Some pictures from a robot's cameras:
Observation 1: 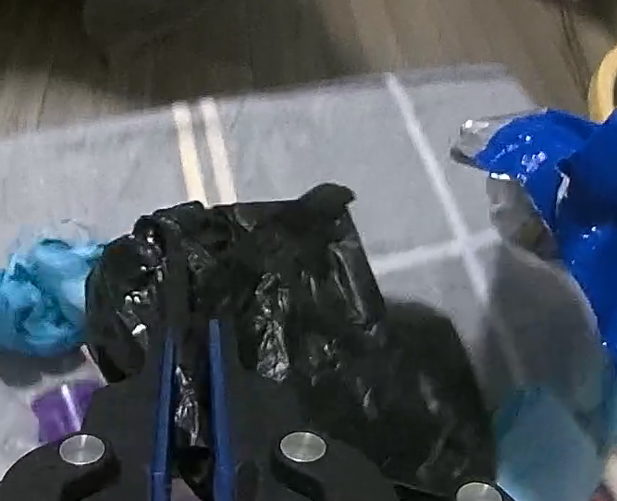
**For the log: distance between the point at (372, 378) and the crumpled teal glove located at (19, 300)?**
Roughly 13.7 cm in a straight line.

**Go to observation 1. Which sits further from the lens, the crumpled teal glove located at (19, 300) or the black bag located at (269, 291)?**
The crumpled teal glove sits farther back.

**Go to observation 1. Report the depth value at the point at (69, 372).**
21.4 cm from the camera.

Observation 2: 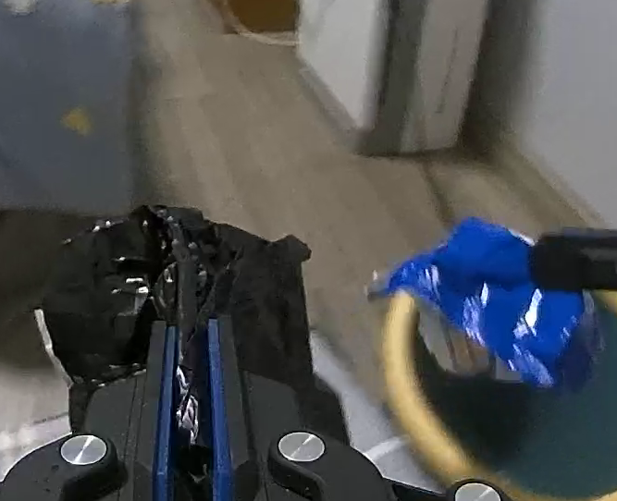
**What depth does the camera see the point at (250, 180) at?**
I'd say 97.0 cm.

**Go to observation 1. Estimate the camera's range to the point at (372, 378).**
I'd estimate 14.4 cm.

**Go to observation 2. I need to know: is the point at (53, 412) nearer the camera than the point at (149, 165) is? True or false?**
true

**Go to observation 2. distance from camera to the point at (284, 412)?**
The depth is 9.6 cm.

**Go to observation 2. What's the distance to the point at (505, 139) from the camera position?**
Roughly 104.9 cm from the viewpoint.

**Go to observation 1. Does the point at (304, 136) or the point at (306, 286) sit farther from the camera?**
The point at (304, 136) is the more distant one.

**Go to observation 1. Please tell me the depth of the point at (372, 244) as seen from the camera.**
I'd estimate 27.9 cm.

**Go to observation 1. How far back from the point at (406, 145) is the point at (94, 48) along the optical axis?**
29.9 cm more distance.

